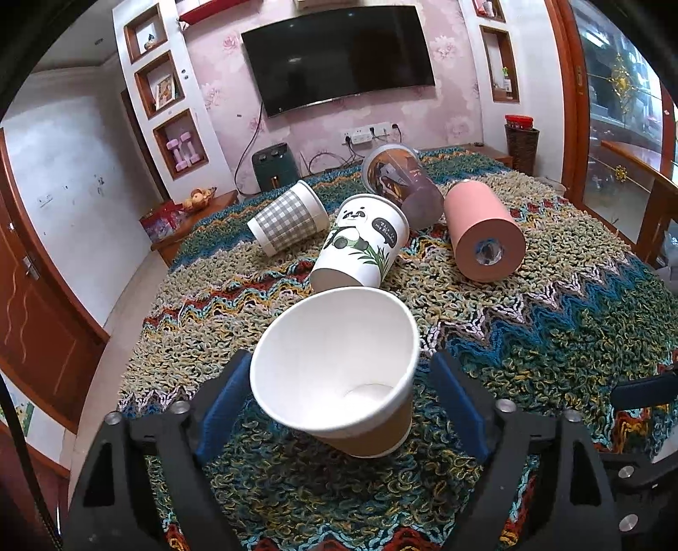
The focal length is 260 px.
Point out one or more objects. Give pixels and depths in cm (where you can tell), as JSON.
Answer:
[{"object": "wooden door", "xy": [29, 296]}, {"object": "wall TV", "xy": [339, 54]}, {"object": "pink tumbler", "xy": [483, 231], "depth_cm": 17.9}, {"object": "green appliance", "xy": [273, 167], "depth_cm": 123.6}, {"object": "panda cup", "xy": [360, 245], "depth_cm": 19.5}, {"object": "brown sleeve", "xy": [379, 439], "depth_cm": 9.8}]

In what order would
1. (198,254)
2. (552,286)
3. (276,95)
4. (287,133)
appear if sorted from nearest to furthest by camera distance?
1. (552,286)
2. (198,254)
3. (276,95)
4. (287,133)

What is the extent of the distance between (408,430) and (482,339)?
9.0cm

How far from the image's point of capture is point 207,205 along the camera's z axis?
1.333m

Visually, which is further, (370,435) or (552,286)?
(552,286)

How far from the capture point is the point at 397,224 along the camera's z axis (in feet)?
0.719

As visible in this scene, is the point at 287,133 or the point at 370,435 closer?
the point at 370,435

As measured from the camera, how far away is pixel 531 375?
13.5 cm

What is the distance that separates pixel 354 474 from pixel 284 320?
0.332ft

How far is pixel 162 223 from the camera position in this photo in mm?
1104

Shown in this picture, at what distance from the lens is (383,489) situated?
0.372 feet

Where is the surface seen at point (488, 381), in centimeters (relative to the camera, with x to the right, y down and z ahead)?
(9.9, 6.6, 14.5)

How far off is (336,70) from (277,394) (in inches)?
65.34

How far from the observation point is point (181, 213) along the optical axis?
4.042ft

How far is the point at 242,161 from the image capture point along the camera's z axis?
146.5cm

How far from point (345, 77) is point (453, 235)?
1523mm

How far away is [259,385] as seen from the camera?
95 mm

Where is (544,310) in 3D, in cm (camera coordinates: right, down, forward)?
(17.2, 2.3, 16.9)
